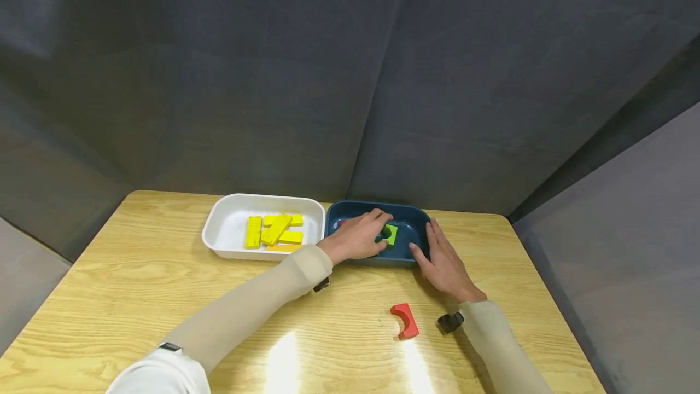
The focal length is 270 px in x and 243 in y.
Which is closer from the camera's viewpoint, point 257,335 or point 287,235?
point 257,335

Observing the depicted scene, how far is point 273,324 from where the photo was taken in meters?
0.49

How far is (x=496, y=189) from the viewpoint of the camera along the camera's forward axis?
65.5 centimetres

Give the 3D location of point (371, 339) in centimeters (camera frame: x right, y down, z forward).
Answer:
(5.7, 29.0, 48.7)

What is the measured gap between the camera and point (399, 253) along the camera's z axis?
24.48 inches

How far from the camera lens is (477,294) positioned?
0.46 m

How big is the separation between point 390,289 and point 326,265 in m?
0.21

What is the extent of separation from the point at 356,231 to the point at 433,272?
16.9 cm

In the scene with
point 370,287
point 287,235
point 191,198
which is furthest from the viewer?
point 191,198

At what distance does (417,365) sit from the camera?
46.0cm

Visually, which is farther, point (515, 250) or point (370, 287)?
point (515, 250)

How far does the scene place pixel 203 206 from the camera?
2.200ft

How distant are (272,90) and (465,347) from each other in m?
0.62

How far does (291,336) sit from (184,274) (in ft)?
0.84

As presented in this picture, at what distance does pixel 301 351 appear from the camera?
1.499 feet

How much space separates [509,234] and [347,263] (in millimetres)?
443

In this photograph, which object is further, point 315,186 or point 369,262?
point 315,186

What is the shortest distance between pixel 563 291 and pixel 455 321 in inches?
13.18

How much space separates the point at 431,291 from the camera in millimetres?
565

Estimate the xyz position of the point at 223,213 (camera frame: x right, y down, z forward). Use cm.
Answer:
(-26.1, 4.4, 59.3)

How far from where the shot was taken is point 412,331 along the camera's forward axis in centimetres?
47.4

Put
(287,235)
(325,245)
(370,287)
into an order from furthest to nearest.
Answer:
(287,235), (370,287), (325,245)

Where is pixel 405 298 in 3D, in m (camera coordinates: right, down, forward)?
(0.131, 0.231, 0.542)
